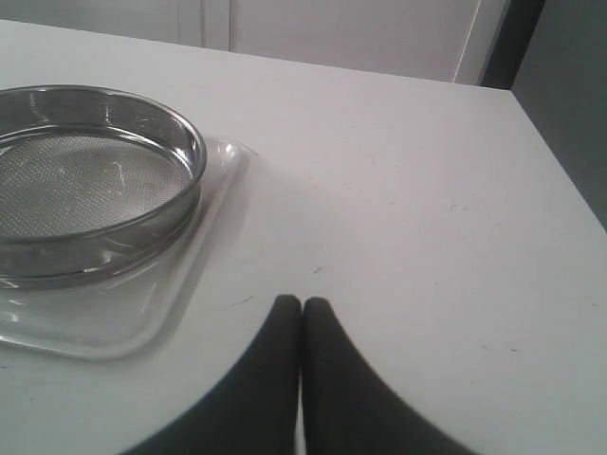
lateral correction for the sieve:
Left 0.170 m
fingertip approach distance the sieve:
0.295 m
